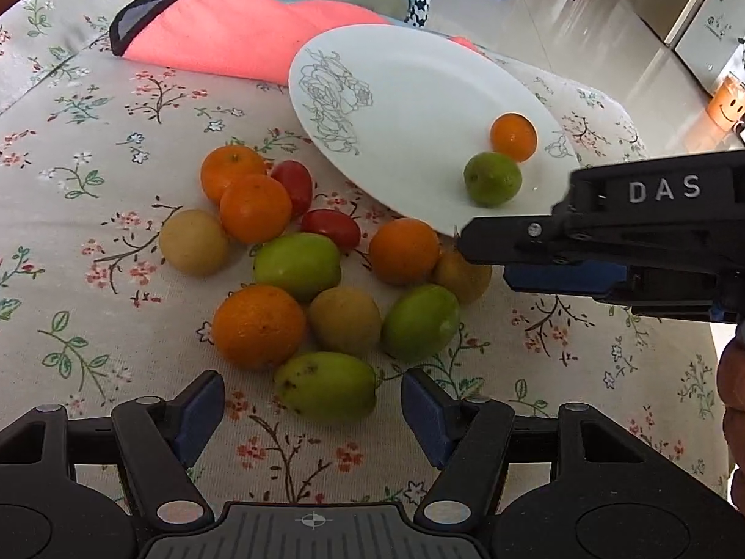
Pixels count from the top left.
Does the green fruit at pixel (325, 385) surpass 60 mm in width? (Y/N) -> N
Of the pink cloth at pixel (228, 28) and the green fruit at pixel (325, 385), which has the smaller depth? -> green fruit
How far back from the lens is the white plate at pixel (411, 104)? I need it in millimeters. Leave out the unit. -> 283
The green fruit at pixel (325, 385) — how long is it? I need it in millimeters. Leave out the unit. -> 37
